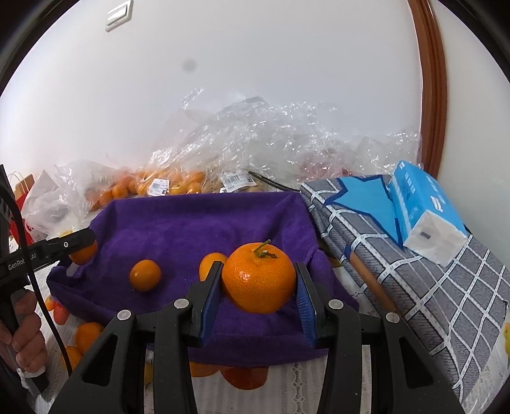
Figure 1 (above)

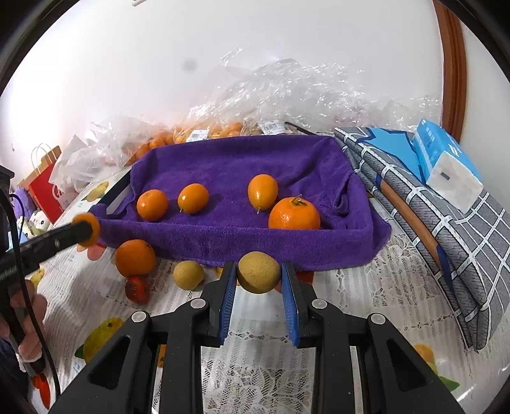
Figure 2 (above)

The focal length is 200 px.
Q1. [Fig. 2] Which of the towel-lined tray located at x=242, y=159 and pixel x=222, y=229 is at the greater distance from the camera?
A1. The towel-lined tray located at x=242, y=159

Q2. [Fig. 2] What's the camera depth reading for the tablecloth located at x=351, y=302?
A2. 12.7 centimeters

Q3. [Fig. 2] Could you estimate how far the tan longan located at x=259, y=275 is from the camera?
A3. 10.9 centimeters

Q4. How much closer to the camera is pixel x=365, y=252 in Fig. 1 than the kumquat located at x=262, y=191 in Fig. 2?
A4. 3.9 centimeters

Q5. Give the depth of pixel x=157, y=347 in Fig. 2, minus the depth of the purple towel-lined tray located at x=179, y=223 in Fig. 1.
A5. -21.9 centimeters

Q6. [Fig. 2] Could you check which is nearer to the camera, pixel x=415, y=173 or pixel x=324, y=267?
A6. Pixel x=324, y=267

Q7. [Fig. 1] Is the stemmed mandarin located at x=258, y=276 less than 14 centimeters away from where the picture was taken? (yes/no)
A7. Yes

